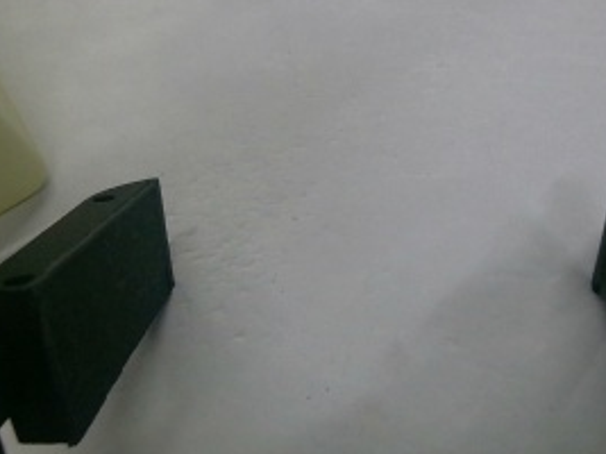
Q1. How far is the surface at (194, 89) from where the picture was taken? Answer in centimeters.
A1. Close to 12.5 cm.

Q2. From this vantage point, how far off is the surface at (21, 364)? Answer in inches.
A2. Around 2.6 in.

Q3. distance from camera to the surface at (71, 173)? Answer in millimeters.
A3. I'd estimate 117 mm.

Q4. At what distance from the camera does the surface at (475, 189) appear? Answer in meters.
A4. Maybe 0.109 m.

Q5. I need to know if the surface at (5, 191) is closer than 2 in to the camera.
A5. No

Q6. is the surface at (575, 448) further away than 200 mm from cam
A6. No

